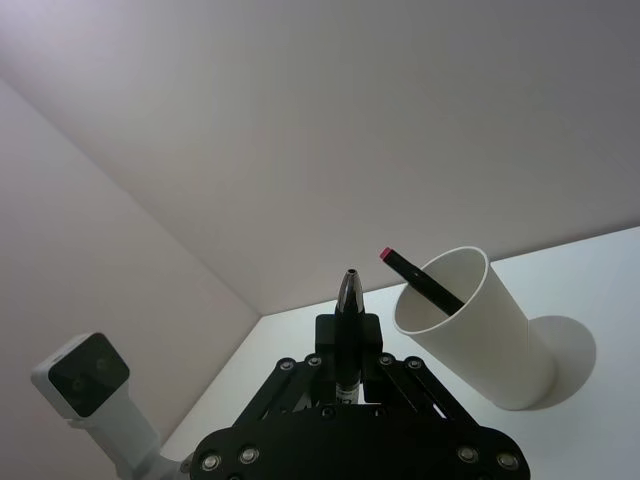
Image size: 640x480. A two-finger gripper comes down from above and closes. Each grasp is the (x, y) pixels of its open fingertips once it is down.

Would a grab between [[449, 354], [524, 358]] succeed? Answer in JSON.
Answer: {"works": false, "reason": "finger_hits_object"}

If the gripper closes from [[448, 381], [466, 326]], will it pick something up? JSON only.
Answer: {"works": true}

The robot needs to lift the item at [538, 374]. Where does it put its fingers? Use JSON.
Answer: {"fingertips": [[391, 293], [481, 239]]}

